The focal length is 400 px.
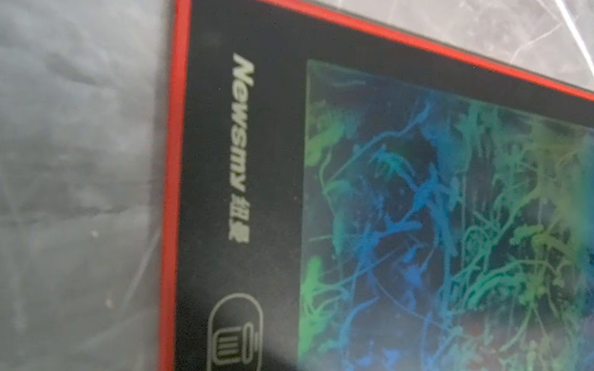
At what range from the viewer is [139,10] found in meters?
0.084

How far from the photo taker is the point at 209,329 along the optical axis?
8.4cm

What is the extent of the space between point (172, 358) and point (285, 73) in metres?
0.061

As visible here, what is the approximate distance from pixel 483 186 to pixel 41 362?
0.371ft

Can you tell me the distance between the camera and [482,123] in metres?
0.116

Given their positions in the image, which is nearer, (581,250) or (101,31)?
(101,31)

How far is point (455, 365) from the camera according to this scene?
4.29 inches

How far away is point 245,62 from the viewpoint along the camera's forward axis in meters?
0.089

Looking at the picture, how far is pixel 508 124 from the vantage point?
121mm

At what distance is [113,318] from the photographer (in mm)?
80

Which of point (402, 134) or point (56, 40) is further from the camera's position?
point (402, 134)

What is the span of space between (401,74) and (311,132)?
3.1cm

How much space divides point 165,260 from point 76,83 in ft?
0.112

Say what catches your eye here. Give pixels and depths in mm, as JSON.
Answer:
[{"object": "wordmark", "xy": [242, 121], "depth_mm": 88}, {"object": "red tablet", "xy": [466, 261], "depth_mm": 112}, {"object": "trash-bin sign", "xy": [234, 344], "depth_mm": 85}]

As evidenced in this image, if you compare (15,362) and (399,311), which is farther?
(399,311)

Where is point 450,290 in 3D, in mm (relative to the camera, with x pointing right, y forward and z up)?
(44, 109, -28)

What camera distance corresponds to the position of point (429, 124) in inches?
4.26

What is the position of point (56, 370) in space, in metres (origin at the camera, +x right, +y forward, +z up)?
(-0.043, 0.077, -0.032)
